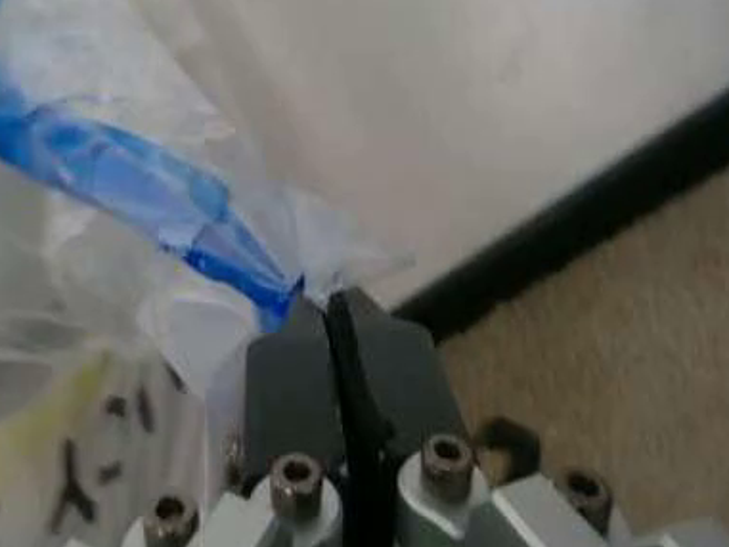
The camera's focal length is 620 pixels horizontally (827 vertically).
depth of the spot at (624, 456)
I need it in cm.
approx. 44 centimetres

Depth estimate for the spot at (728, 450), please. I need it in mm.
approx. 418 millimetres

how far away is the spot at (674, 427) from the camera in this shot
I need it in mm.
approx. 438 millimetres

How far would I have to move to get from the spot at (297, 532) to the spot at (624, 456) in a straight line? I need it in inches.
approx. 16 inches

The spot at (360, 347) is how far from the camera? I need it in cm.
approx. 11 centimetres

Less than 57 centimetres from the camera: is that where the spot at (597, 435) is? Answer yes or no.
yes

